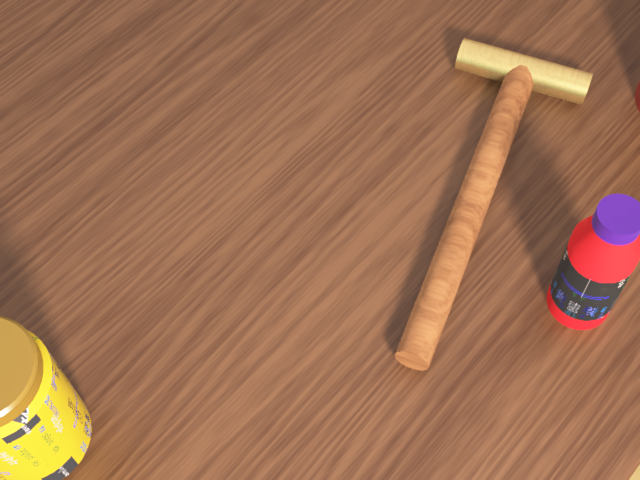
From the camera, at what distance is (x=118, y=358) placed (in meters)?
0.63

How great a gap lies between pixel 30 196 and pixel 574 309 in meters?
0.42

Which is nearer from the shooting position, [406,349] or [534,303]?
[406,349]

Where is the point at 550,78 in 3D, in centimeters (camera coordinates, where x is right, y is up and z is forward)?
(18.9, 13.2, 72.9)

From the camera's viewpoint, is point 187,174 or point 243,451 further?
point 187,174

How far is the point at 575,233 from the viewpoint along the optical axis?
0.58 metres

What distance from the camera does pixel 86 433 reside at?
23.10 inches

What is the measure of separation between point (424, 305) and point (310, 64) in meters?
0.26

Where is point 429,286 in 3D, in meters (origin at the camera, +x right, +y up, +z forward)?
(0.078, -0.033, 0.631)

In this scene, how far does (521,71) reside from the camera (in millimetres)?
731

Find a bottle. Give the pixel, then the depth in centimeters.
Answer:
(596,263), 56.5 centimeters

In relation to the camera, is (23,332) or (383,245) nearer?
(23,332)

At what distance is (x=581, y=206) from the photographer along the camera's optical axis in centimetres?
69.1

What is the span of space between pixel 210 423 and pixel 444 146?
29.2cm

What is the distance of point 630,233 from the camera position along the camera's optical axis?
0.54 meters

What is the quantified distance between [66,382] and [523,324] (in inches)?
12.50

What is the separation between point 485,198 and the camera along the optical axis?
26.40 inches

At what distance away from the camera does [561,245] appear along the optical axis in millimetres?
673
